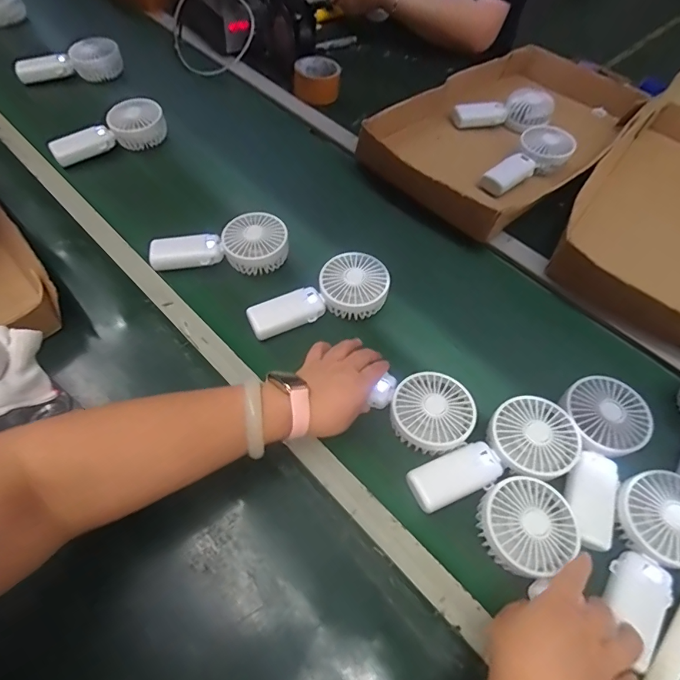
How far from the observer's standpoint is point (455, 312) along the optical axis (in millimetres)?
927

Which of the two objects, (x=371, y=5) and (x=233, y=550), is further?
(x=371, y=5)

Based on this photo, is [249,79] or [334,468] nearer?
[334,468]

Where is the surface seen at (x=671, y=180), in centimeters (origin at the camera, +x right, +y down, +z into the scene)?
(57.7, -27.6, 79.0)

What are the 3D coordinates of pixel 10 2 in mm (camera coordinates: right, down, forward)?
(-658, -672, 857)

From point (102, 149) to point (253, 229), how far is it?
0.330 m

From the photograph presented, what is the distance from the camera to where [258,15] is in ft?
2.837

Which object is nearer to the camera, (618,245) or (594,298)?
(594,298)

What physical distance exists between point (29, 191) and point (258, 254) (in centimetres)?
37.4

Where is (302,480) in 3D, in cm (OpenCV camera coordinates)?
(-3.8, 14.1, 41.9)

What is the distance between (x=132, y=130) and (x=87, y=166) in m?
0.094

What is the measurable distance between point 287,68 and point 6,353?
2.692 feet

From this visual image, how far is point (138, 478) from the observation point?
0.309m

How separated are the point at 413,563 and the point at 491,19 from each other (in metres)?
1.058

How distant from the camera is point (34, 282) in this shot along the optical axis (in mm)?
449

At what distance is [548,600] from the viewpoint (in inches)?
13.50

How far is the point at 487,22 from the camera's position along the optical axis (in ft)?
3.090

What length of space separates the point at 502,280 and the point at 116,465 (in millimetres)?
785

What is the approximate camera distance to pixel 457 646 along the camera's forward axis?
360 millimetres

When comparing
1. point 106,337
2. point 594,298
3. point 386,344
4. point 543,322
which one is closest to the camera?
point 106,337

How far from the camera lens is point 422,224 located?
0.870m

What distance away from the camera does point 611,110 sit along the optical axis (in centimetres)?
86.5

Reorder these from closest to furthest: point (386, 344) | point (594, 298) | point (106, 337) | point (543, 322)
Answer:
point (106, 337) → point (594, 298) → point (543, 322) → point (386, 344)
